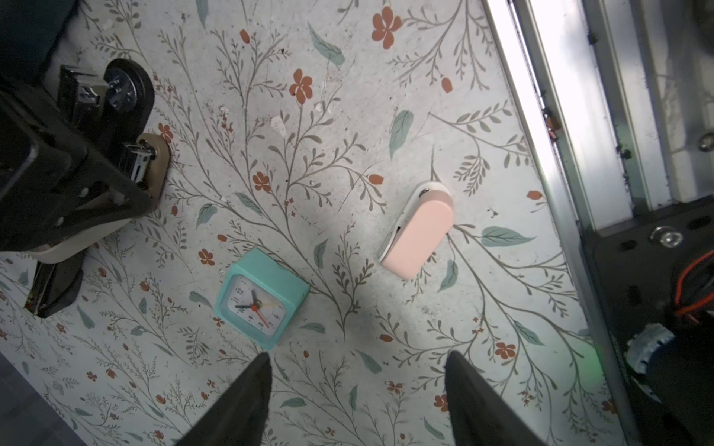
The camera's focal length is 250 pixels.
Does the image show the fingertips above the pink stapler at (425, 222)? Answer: no
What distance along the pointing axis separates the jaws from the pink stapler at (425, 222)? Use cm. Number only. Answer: 6.9
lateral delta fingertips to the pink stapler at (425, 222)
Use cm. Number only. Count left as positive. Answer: -4.1
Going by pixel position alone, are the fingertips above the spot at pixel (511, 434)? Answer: yes
